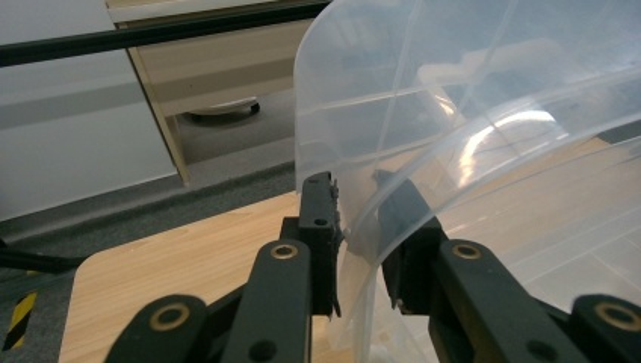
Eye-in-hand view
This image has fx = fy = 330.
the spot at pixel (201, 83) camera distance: 1.254 m
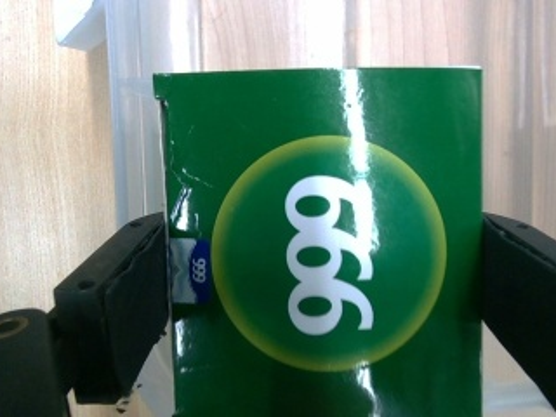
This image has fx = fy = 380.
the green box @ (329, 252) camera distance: 0.083 m
